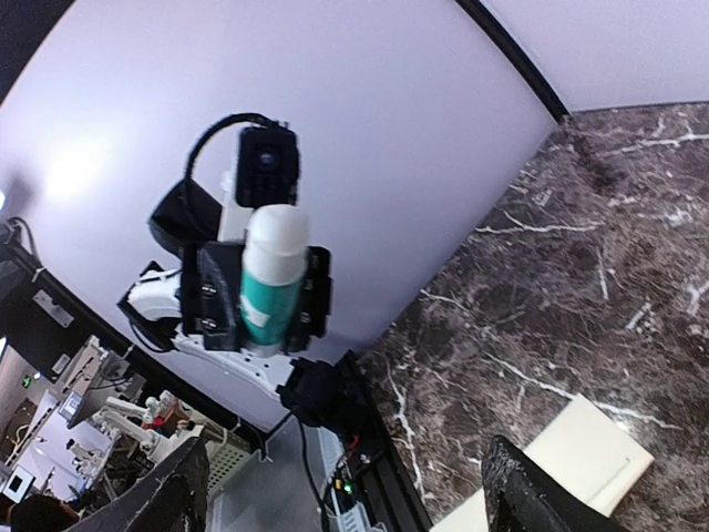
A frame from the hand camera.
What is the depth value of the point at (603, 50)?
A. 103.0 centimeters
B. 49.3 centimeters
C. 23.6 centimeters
B
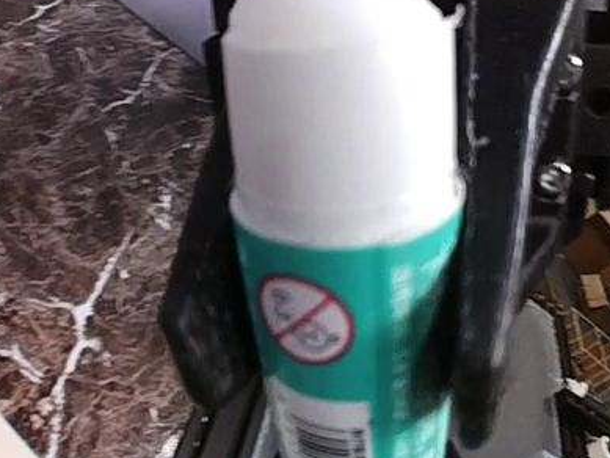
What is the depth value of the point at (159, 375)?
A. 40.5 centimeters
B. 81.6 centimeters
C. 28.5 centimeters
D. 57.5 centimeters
A
